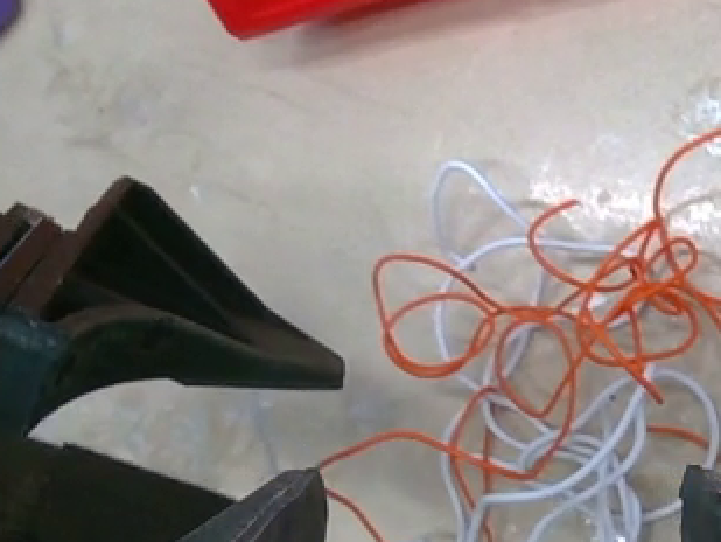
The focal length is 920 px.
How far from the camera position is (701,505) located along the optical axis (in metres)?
0.125

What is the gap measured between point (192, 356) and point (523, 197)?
141mm

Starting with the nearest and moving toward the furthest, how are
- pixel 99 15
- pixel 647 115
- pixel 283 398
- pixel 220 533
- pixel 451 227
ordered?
pixel 220 533, pixel 647 115, pixel 451 227, pixel 283 398, pixel 99 15

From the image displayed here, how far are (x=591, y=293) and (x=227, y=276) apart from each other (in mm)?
116

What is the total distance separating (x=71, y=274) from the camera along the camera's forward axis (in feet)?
0.671

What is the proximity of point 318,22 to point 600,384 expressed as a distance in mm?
195

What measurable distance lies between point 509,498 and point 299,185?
157 millimetres

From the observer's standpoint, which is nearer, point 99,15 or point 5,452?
point 5,452

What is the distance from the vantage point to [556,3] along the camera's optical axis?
322 mm

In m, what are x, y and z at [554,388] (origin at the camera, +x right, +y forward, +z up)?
(0.064, 0.299, -0.039)

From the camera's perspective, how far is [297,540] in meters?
0.130

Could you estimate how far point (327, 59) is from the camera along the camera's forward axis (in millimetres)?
386

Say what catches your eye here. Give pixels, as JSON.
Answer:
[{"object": "cables", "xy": [605, 367]}]

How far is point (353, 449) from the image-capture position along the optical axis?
348 millimetres

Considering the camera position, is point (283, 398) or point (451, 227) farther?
point (283, 398)

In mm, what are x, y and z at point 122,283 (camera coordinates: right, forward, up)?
(-58, 242, -4)

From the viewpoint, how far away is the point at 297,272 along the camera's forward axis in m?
0.379

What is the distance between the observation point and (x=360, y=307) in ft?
1.169
